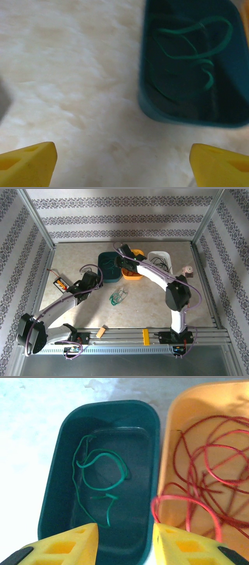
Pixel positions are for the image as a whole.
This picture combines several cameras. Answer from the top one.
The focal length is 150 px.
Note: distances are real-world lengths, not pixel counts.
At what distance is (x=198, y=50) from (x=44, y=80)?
0.926ft

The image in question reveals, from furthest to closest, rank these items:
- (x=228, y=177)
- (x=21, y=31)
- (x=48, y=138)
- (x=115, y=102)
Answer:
(x=21, y=31) → (x=115, y=102) → (x=48, y=138) → (x=228, y=177)

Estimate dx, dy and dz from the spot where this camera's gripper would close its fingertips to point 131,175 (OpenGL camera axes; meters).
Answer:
(0.012, -0.075, -0.113)

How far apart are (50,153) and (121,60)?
8.23 inches

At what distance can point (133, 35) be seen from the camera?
0.292 metres

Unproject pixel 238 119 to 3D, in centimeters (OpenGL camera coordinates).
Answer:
(16.0, -3.3, -20.7)

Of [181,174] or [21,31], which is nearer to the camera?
[181,174]

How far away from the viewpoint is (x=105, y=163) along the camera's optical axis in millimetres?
208

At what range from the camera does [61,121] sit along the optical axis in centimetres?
22.0

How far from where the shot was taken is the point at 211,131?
24.5 centimetres

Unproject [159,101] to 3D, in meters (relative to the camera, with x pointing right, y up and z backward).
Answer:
(0.060, -0.010, -0.248)

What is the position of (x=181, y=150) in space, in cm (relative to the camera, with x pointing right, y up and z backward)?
(8.9, -8.3, -22.8)

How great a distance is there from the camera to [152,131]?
0.232m

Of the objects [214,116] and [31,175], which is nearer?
[31,175]

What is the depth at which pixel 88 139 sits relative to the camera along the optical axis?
0.216 m

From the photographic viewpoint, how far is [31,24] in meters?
0.271

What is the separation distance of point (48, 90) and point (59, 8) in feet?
0.559

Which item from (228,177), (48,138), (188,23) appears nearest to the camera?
(228,177)

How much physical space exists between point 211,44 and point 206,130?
0.554 feet

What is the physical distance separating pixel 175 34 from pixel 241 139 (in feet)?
0.718

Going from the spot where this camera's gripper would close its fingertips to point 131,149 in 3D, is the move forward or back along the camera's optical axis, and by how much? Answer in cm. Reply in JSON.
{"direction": "forward", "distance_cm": 12.6}

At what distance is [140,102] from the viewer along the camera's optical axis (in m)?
0.232

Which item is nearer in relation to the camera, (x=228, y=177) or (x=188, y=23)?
(x=228, y=177)

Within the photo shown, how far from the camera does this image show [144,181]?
20.7 cm

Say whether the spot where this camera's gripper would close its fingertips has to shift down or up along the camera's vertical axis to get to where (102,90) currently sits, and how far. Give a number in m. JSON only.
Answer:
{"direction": "up", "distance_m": 0.041}

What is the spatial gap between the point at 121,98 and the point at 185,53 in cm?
15.6

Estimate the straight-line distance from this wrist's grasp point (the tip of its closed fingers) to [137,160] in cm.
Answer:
13.6
